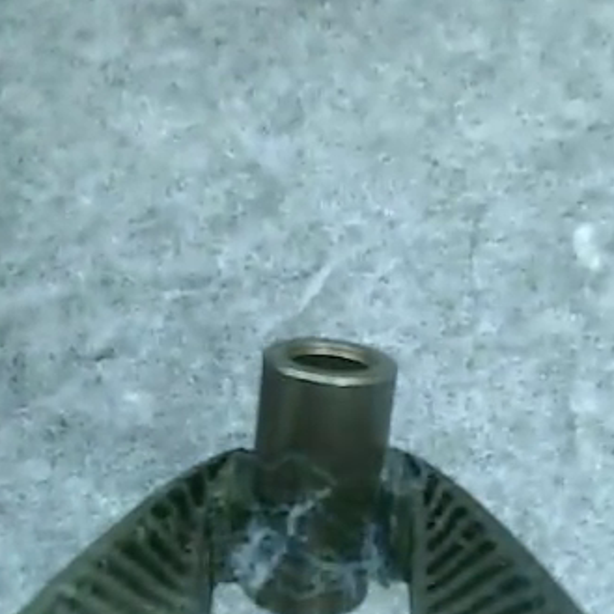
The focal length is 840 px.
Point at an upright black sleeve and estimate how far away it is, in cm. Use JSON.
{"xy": [323, 407], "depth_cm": 10.6}
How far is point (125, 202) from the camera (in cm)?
17.9
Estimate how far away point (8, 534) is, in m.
0.170
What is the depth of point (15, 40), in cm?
18.8
